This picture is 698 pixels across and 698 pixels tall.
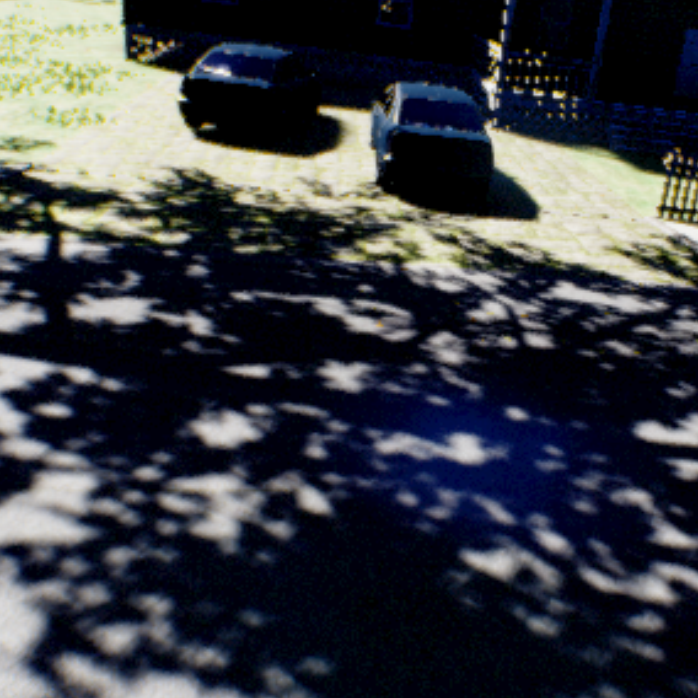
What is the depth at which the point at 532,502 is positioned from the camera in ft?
18.8

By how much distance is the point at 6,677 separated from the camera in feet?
14.5

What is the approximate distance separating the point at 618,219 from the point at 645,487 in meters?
8.22

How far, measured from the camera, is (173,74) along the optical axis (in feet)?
74.9

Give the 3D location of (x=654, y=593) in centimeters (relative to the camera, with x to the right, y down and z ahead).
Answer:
(198, 157, 490)

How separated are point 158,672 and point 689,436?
15.0 feet

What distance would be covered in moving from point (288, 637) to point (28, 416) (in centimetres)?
301

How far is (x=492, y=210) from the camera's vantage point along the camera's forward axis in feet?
42.3

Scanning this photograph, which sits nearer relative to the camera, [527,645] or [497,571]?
[527,645]

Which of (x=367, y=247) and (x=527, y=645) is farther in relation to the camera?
(x=367, y=247)

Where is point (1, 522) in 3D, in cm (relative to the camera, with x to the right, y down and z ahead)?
(-204, 103, 548)

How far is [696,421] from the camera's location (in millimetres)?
6845

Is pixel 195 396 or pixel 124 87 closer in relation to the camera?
pixel 195 396

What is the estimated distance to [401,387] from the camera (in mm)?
7222

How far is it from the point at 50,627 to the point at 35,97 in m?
15.7

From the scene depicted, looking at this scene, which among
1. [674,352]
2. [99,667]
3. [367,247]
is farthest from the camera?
[367,247]

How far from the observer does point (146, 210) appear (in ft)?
36.8

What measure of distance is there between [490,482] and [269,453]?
1671 mm

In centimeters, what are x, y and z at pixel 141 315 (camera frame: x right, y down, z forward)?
(-192, -36, 828)

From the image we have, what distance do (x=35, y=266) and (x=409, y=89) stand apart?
718cm

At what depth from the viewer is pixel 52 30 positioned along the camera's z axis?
1143 inches

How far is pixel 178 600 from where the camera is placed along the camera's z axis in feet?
16.0

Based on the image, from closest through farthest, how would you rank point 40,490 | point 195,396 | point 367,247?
point 40,490 < point 195,396 < point 367,247
